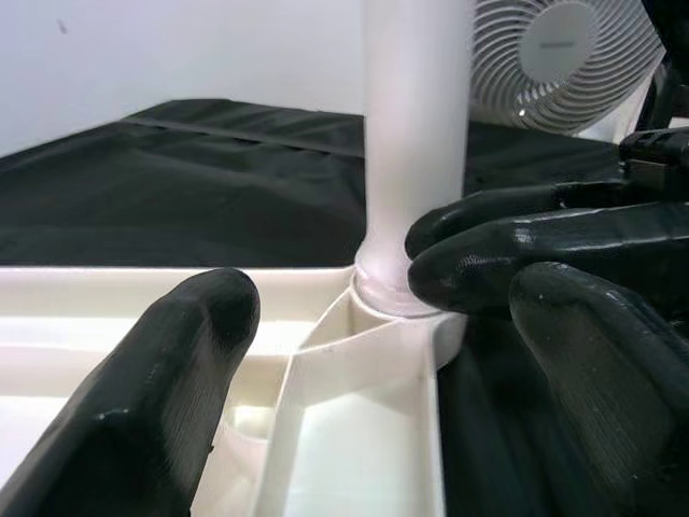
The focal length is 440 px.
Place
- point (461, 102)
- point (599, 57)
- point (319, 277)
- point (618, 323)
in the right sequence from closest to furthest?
point (618, 323) < point (461, 102) < point (319, 277) < point (599, 57)

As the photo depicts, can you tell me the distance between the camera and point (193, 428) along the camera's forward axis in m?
0.069

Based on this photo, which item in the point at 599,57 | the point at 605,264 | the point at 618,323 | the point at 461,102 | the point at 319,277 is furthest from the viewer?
the point at 599,57

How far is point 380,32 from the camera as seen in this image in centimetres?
13.3

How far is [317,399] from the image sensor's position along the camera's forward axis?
0.171m

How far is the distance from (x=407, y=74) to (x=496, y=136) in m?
0.315

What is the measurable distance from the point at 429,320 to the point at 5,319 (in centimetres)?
21.0

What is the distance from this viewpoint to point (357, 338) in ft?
0.551

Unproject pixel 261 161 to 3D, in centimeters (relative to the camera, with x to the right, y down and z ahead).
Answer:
(-7.9, -8.6, 39.7)

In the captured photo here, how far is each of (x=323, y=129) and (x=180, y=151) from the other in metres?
0.145

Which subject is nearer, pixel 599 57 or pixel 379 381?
pixel 379 381

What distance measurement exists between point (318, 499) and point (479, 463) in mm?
59

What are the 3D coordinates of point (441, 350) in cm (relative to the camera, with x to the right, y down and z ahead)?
(3.8, 3.9, 18.0)

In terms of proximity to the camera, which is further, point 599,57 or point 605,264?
point 599,57

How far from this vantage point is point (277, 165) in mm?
384

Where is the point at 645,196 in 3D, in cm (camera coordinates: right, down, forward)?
(10.4, -2.1, 15.2)

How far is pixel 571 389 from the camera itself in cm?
8.0

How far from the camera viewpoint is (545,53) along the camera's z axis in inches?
16.09

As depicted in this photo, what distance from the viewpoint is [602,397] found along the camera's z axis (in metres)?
0.071

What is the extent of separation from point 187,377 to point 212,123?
0.475m

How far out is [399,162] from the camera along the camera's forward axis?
0.501ft

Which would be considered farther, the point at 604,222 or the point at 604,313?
the point at 604,222

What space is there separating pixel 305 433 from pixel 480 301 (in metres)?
0.084
